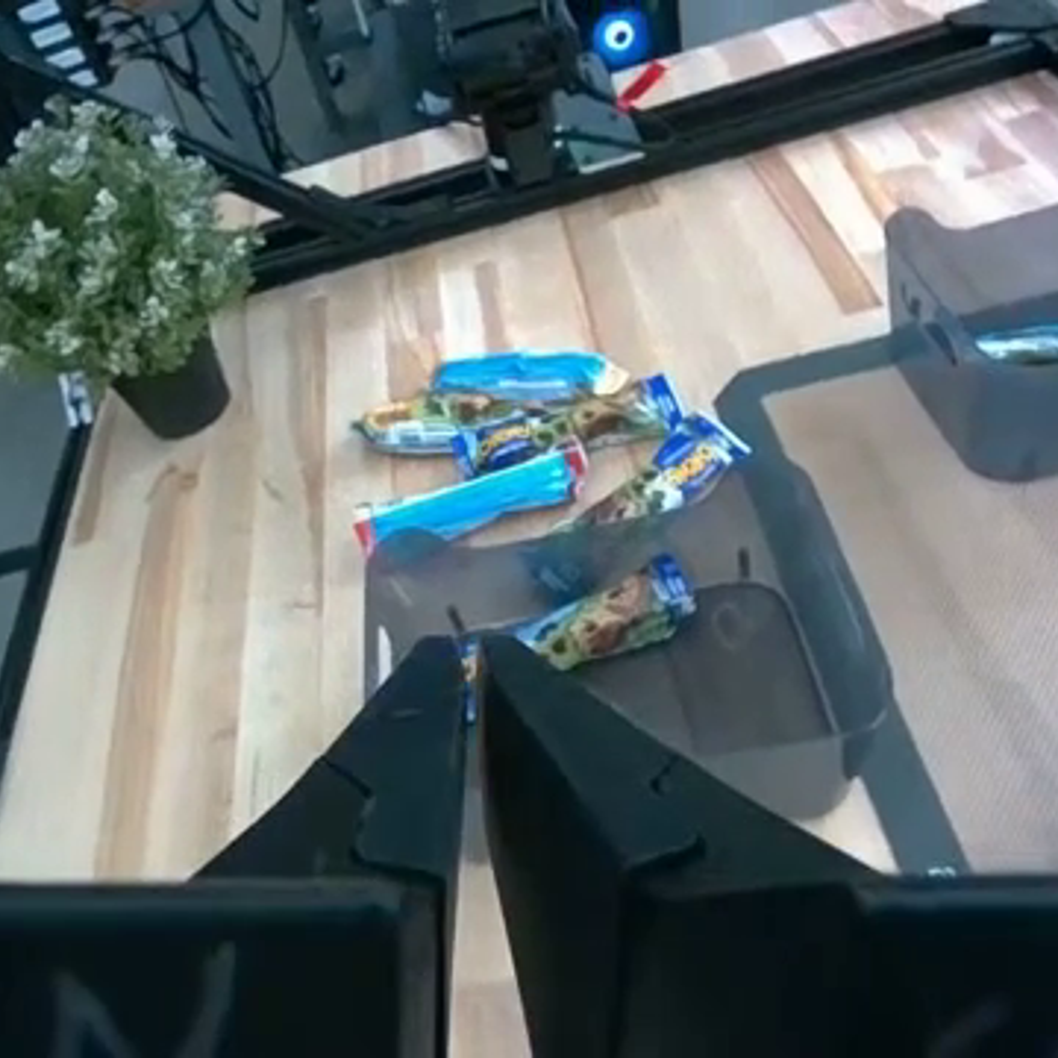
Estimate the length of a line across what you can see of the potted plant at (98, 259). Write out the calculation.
Actual size ~ 15.8 cm
Opposite edges: (60, 370), (147, 123)
Size in pixels = sqrt((147 - 60)**2 + (370 - 123)**2) = 262 px
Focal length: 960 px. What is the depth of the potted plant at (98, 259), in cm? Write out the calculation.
Depth = focal length * actual size / size in pixels = 960 * 15.8 / 262 = 57.9 cm
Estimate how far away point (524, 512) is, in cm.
53.3
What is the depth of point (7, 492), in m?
2.110
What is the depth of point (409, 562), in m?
0.504
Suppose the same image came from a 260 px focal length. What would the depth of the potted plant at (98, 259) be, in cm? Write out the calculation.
Depth = focal length * actual size / size in pixels = 260 * 15.8 / 262 = 15.7 cm
